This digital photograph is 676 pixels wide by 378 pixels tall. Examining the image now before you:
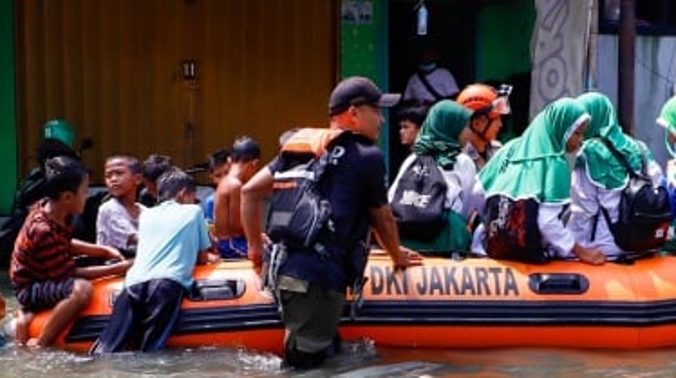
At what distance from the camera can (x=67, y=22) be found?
10.4m

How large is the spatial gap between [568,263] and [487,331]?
0.66m

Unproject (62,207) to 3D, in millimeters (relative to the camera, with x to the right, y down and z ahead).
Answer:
(-1493, 96, 5543)

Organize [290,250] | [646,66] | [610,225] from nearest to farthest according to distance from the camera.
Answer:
[290,250], [610,225], [646,66]

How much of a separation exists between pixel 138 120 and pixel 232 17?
1.47 metres

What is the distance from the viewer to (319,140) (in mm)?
5004

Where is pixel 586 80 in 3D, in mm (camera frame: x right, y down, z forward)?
(2304, -1005, 9114)

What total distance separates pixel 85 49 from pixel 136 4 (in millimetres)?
698

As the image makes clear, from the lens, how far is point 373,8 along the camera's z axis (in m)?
10.7

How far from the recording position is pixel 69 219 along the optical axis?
5.82 meters

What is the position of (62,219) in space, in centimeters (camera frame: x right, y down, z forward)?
(-152, 17, 563)

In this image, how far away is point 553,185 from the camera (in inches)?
217

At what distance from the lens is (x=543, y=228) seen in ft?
18.5

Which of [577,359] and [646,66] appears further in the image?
[646,66]

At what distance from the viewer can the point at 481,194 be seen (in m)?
6.12

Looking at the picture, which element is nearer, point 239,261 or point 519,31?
point 239,261

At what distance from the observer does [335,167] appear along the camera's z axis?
16.1 feet

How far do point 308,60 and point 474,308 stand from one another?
18.6 feet

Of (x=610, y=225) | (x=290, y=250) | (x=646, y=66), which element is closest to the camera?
(x=290, y=250)

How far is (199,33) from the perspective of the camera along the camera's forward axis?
418 inches

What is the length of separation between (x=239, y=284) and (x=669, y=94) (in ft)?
20.1

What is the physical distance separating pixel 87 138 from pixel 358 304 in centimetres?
579

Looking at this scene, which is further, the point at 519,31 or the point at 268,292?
the point at 519,31
